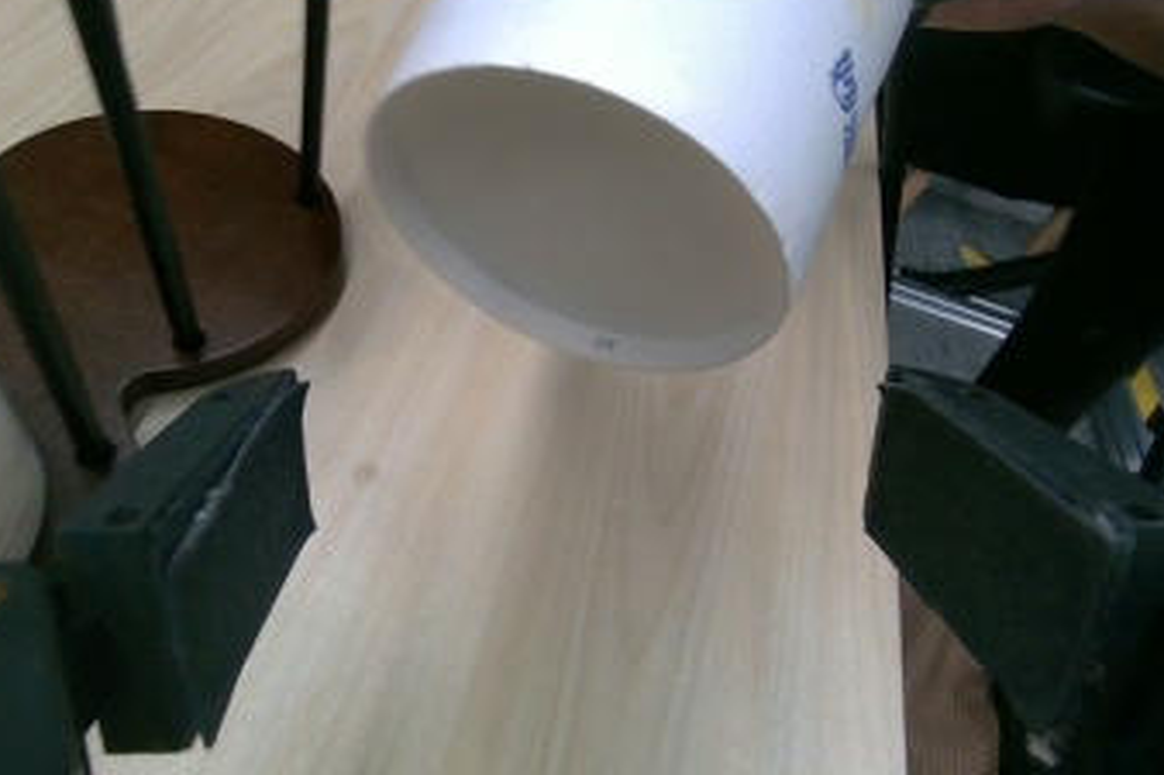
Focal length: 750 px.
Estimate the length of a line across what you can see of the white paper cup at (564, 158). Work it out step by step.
True size ≈ 5.4 cm
Endpoints: (370, 158), (845, 158)
Size in pixels = 845 - 370 = 475 px
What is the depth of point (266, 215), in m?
0.229
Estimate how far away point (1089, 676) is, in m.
0.064
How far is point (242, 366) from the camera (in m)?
0.205
